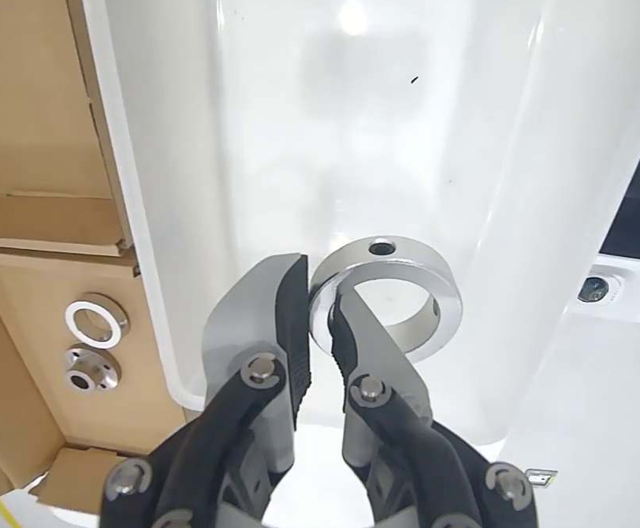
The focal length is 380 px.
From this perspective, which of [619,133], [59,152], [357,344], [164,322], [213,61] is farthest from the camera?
[59,152]

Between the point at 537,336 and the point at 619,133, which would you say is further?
the point at 537,336

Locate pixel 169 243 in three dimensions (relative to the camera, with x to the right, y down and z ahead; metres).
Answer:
(-0.076, -0.011, 0.191)

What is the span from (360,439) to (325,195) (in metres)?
0.185

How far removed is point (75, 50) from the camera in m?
0.224

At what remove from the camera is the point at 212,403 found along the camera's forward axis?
7.9 centimetres

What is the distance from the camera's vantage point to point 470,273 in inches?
10.44

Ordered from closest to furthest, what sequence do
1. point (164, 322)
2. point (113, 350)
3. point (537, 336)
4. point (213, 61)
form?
point (537, 336) → point (164, 322) → point (213, 61) → point (113, 350)

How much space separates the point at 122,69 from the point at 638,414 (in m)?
1.529

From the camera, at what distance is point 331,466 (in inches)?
15.15

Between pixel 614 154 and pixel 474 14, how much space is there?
0.109 metres

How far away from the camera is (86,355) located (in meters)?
0.340

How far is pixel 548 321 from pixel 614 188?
63 mm

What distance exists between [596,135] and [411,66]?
0.101m

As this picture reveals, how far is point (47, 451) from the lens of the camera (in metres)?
0.408

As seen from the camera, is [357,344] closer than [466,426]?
Yes

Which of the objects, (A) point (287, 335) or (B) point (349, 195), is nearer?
(A) point (287, 335)

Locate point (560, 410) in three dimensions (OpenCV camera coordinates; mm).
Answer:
(726, 440, 1084)

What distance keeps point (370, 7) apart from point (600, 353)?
1138 millimetres

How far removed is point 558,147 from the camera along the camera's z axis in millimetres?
221

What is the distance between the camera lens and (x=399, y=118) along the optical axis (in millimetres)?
223

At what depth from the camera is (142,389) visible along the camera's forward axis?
0.362 metres

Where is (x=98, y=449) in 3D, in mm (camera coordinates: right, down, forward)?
(-262, 219, 420)
